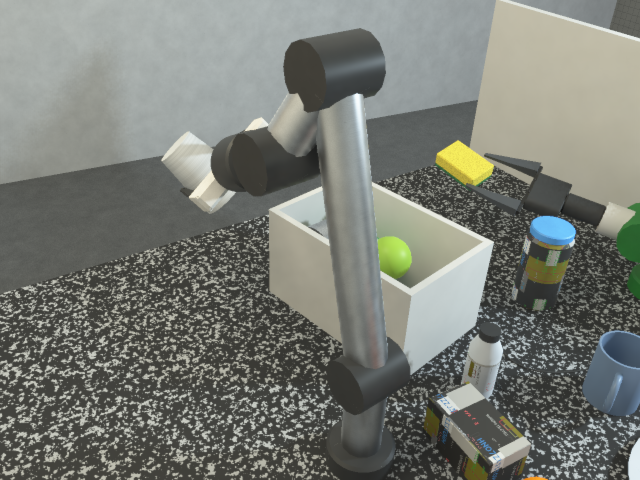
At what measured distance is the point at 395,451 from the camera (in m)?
0.85

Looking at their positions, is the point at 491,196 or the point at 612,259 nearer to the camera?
the point at 491,196

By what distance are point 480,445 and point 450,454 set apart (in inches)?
2.45

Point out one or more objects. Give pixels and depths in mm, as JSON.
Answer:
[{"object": "box", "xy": [474, 435], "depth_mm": 791}, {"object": "jar", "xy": [543, 263], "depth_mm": 1048}]

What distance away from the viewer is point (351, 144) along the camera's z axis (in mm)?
622

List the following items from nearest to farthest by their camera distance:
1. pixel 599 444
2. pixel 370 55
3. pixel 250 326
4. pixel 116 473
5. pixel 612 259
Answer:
pixel 370 55 → pixel 116 473 → pixel 599 444 → pixel 250 326 → pixel 612 259

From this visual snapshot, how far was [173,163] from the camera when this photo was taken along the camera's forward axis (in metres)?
0.91

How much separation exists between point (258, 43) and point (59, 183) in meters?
1.08

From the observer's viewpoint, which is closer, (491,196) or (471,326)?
(471,326)

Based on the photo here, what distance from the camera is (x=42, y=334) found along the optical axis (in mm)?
1015

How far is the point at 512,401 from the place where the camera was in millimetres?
931

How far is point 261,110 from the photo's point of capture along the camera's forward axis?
3075mm

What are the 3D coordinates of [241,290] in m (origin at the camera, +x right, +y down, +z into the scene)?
(-0.140, 0.090, 1.127)

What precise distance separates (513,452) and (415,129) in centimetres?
268.4

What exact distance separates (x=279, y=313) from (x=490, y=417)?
1.324 ft

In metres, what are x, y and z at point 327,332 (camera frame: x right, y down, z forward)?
(0.012, 0.152, 1.040)

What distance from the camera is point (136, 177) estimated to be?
277.1 cm

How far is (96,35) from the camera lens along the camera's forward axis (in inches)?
100.57
